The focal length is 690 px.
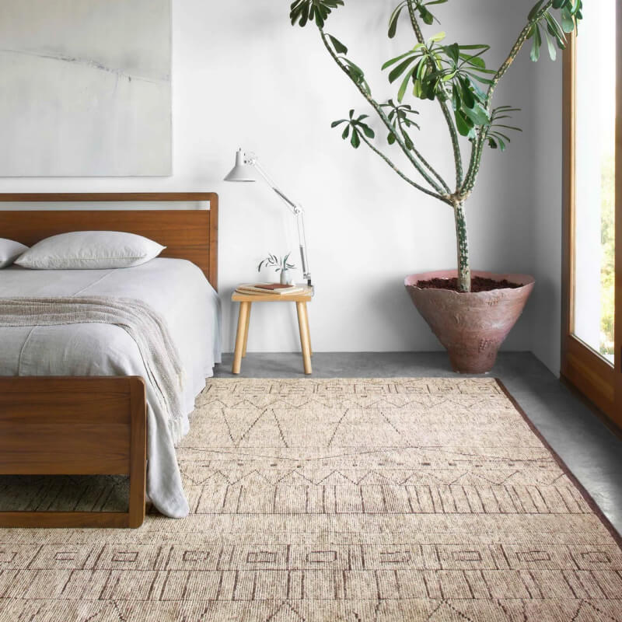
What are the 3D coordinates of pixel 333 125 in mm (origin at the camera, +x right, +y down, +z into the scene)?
(114, -924, 3451)

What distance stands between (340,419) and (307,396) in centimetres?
34

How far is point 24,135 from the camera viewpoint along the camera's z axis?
372 cm

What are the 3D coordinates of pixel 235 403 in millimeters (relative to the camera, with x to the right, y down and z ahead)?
(-318, 394, 2936)

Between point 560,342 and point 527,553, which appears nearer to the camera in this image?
point 527,553

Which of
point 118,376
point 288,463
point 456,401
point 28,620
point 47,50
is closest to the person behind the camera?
point 28,620

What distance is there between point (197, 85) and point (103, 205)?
825 millimetres

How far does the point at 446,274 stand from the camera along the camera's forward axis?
3.74m

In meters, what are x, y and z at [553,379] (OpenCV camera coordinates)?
(1.16, 0.33, 3.31)

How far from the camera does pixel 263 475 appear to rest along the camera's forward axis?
2.21m

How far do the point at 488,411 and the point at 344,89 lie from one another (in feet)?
6.25

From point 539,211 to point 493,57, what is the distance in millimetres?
848

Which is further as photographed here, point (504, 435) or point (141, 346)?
point (504, 435)

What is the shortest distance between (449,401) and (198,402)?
1068 mm

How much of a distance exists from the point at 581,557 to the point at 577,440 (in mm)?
881

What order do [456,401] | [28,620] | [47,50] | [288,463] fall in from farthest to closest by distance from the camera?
[47,50] > [456,401] > [288,463] > [28,620]

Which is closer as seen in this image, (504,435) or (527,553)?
(527,553)

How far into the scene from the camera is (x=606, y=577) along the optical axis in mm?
1604

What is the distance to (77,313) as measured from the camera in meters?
2.14

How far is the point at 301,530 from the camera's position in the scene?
1.85m

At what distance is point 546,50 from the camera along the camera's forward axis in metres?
3.52

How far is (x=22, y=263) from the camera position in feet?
10.7

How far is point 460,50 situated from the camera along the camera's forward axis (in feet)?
12.1
